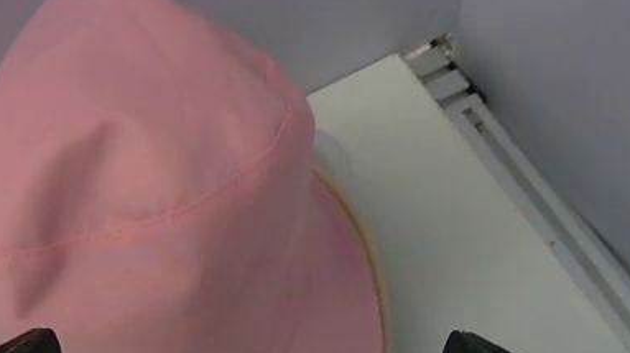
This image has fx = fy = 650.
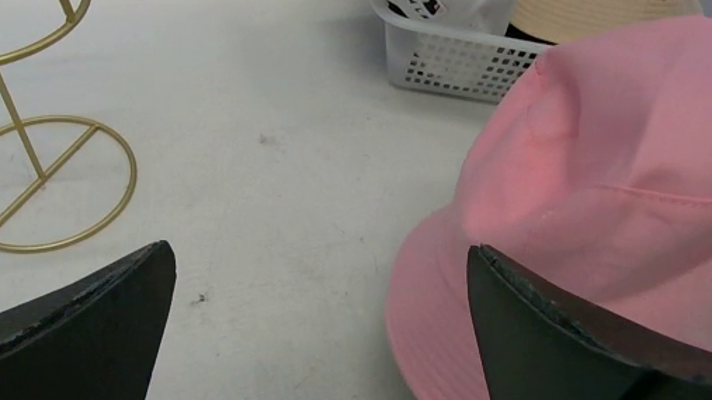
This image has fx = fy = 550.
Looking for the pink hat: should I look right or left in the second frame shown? right
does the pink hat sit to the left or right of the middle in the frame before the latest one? left
